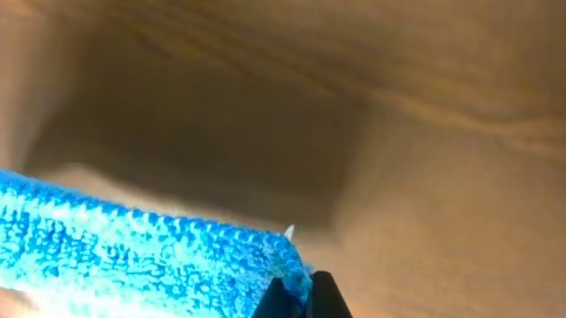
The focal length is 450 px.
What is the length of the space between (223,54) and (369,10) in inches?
5.50

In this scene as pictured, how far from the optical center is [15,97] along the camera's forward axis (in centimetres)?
40.8

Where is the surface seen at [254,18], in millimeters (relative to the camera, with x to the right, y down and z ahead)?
(-26, -129, 407)

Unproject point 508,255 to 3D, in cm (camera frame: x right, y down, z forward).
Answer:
(19.5, 8.3, 37.9)

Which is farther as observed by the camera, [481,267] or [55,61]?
[55,61]

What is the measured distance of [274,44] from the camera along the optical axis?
40.4cm

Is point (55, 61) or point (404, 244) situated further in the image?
point (55, 61)

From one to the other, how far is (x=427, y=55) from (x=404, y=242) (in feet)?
0.554

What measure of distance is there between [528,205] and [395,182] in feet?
0.385

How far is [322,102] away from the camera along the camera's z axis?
397 mm

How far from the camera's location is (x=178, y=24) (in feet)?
1.341

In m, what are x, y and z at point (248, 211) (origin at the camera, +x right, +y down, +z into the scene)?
(-0.029, 0.045, 0.391)

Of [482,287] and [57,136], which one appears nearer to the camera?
[482,287]

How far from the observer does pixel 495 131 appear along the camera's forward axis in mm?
389

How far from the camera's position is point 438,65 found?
0.396 metres

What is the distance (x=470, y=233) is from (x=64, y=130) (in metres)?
0.369

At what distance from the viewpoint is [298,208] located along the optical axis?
39.0 cm

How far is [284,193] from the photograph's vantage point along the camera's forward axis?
15.41 inches

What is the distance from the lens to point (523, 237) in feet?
1.246

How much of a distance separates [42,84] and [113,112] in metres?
0.071

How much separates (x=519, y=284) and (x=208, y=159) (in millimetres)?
289
